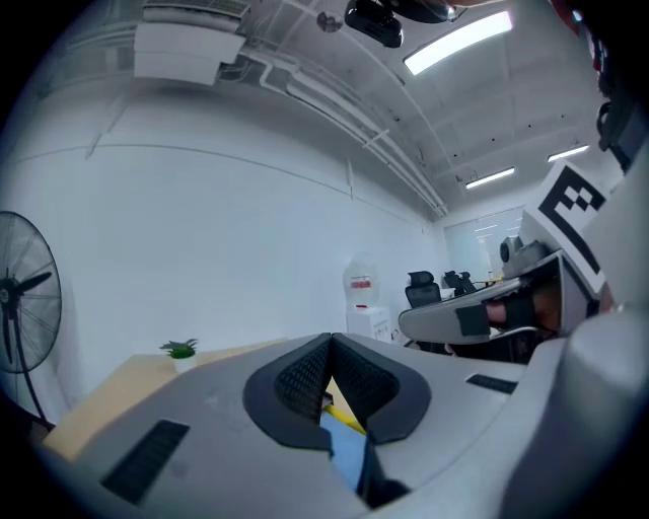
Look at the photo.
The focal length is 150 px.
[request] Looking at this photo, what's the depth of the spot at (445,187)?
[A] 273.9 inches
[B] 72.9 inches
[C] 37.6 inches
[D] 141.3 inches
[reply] D
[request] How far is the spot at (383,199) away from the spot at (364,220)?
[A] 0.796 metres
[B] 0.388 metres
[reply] A
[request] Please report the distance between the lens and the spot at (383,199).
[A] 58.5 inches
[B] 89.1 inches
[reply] B
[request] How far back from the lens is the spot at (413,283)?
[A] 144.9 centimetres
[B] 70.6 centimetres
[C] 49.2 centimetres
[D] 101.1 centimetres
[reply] A
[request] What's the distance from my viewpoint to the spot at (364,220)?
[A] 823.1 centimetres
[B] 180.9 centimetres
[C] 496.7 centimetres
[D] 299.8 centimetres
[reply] B
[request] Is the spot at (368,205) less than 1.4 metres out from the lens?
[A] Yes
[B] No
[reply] B
